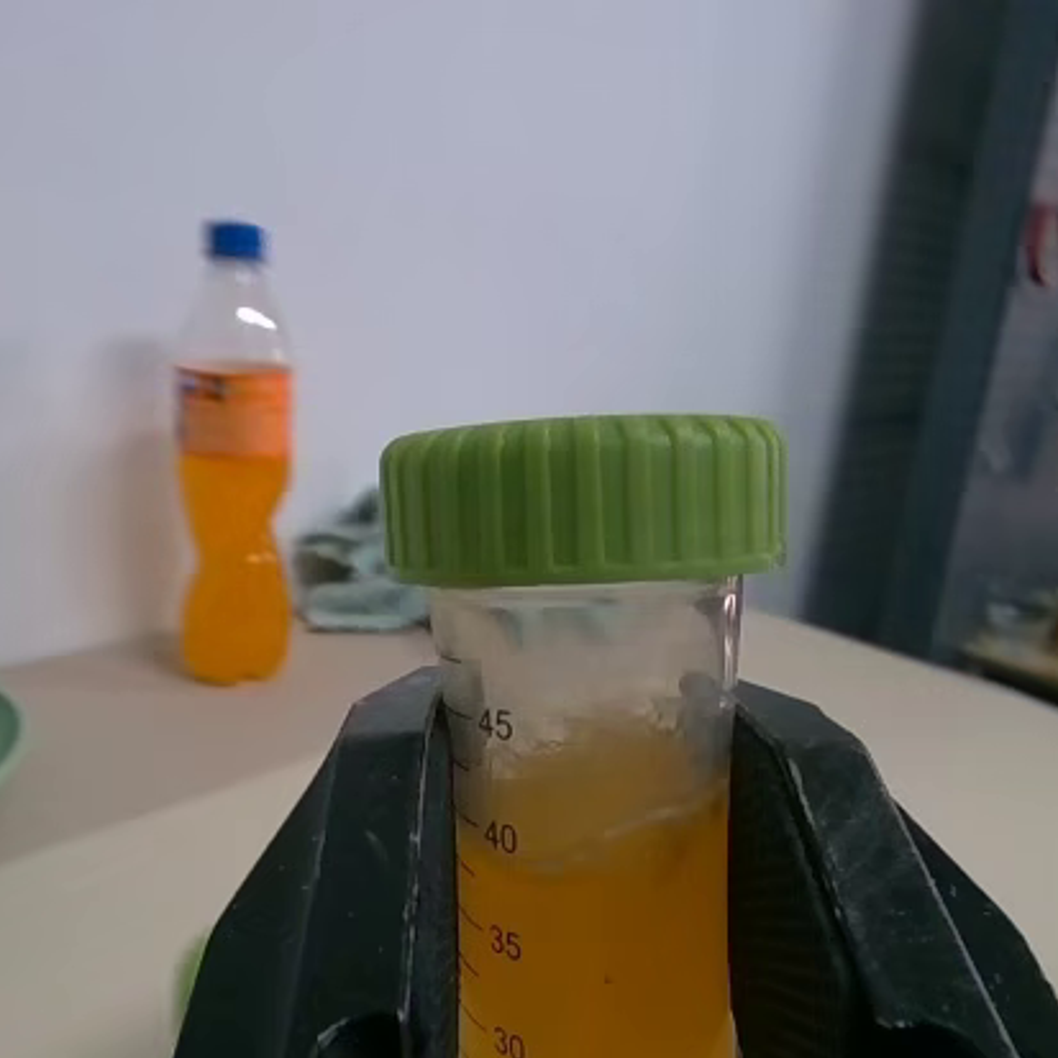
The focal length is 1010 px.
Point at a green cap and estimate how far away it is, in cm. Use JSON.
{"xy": [654, 498], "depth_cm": 7.4}
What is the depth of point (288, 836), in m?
0.071
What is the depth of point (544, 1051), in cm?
8.9
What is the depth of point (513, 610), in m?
0.081
